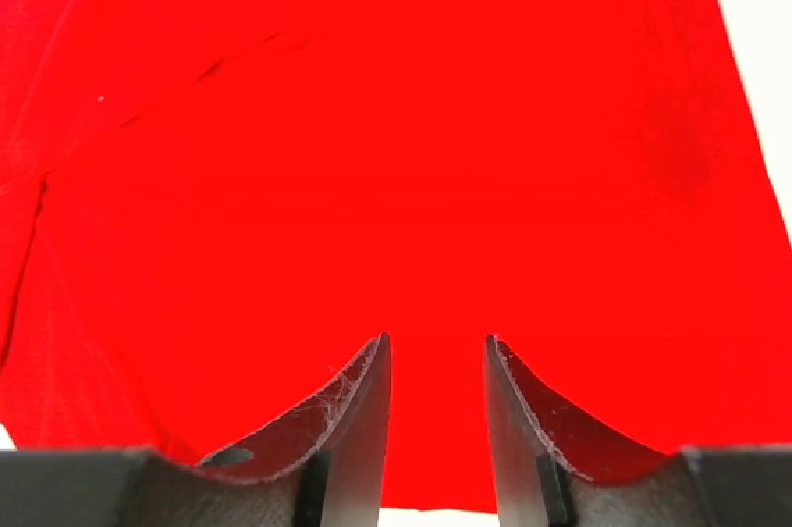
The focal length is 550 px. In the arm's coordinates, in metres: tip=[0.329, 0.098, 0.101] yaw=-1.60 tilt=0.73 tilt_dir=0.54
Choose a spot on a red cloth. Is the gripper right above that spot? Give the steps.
Red cloth: at (283, 152)
Where the gripper would land: (531, 272)
Gap right in the image: about -0.124 m
Gap up in the image: about 0.048 m
Image right, in the arm's axes = (cos(yaw), sin(yaw)) = (cos(-1.60), sin(-1.60)) = (-0.029, -1.000)
Image up, in the arm's axes = (-sin(yaw), cos(yaw)) = (1.000, -0.029)
Move = gap right * image right + gap up * image up = -0.124 * (-0.029, -1.000) + 0.048 * (1.000, -0.029) = (0.052, 0.123) m
New position = tip + move = (0.329, 0.098) + (0.052, 0.123) = (0.381, 0.221) m
Length of the move = sqrt(0.052^2 + 0.123^2) = 0.134 m
Lined up (within 0.02 m)? 0.134 >= 0.02, so no
